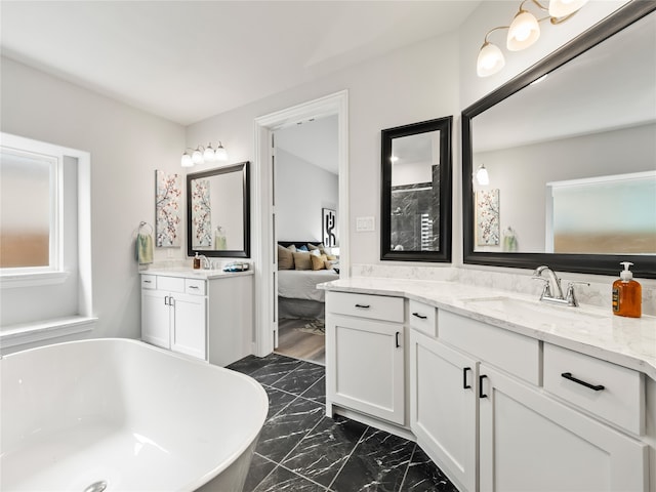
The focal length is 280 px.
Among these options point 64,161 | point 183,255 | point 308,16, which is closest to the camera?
point 308,16

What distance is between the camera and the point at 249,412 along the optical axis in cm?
107

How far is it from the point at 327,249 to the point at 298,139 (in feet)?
8.02

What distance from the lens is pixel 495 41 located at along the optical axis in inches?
65.8

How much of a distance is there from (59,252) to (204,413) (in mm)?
2524

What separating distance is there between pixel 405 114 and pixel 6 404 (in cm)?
294

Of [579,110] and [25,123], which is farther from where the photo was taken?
[25,123]

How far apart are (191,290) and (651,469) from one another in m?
2.79

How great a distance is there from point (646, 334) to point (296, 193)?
17.9 ft

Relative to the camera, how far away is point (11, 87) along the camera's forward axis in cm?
217

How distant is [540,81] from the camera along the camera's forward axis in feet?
4.53

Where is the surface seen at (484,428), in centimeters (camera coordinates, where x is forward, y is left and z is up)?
(107, -61, -71)

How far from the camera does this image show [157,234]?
10.5ft

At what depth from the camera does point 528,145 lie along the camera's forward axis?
58.2 inches

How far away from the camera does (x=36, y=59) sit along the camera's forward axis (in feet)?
7.18

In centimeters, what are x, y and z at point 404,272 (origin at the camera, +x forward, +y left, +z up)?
(210, -58, -20)

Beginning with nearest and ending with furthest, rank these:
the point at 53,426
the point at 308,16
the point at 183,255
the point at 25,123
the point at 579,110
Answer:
the point at 579,110 → the point at 53,426 → the point at 308,16 → the point at 25,123 → the point at 183,255

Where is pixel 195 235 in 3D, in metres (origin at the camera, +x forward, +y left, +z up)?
(3.36, 1.62, 0.13)

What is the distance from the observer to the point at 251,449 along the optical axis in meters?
0.84

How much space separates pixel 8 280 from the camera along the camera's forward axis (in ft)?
7.49

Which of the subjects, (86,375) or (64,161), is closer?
(86,375)

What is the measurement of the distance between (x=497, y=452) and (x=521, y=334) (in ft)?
1.56

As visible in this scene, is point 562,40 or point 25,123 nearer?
point 562,40
